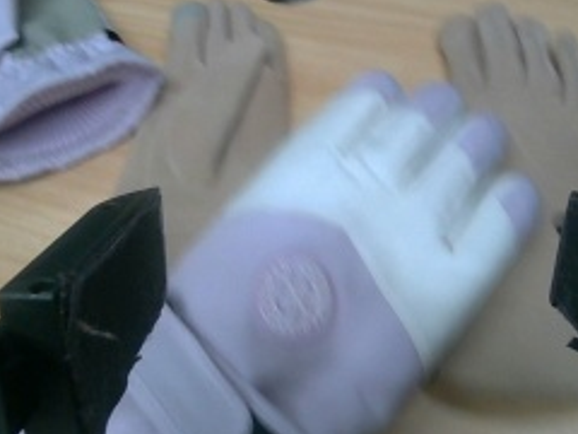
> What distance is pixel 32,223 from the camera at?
approximately 26.6 cm
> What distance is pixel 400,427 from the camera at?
approximately 19.3 cm
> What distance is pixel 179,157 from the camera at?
approximately 28.2 cm
